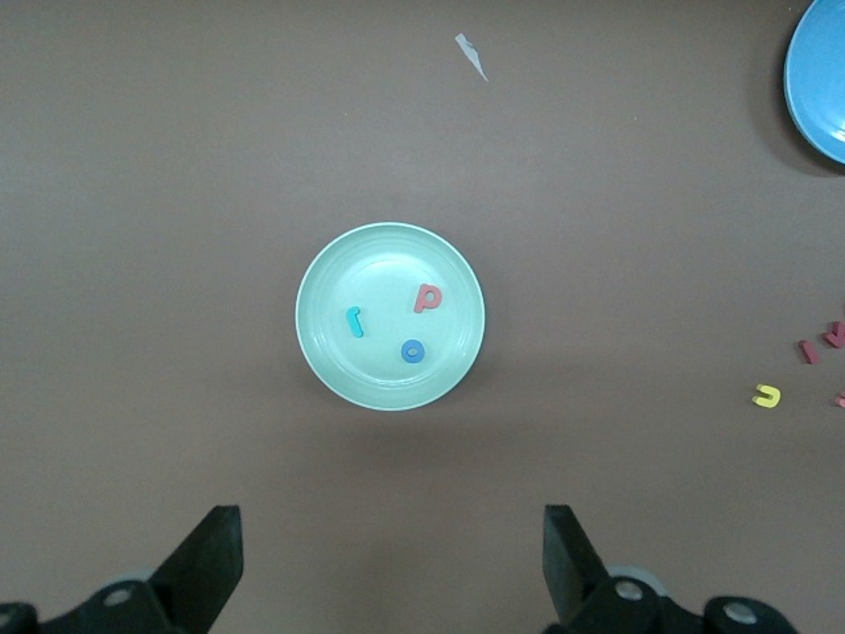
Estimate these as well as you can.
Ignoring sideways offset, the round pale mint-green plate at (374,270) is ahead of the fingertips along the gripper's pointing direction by fifteen inches.
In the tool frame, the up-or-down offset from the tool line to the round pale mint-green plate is three inches up.
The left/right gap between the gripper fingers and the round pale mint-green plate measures two inches left.
